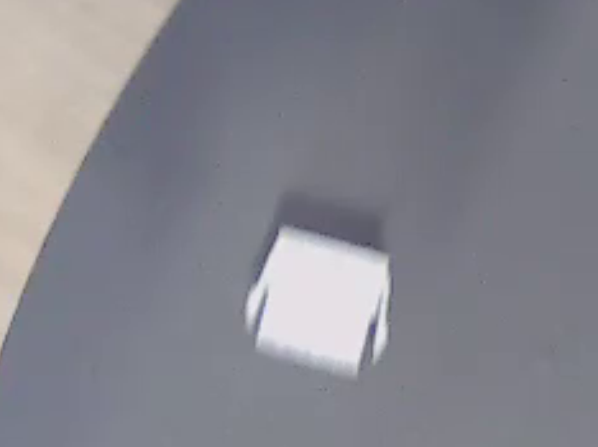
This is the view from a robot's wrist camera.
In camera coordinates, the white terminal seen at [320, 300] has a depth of 16 cm.
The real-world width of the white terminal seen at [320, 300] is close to 3 cm.
